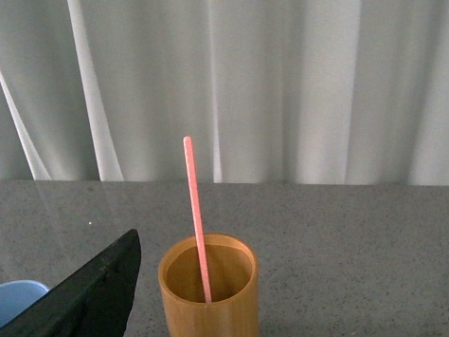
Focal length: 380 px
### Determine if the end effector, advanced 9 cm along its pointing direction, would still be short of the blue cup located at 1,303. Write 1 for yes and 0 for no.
1

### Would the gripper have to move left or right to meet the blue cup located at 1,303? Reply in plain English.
Compared with the jaws, the blue cup located at 1,303 is off to the left.

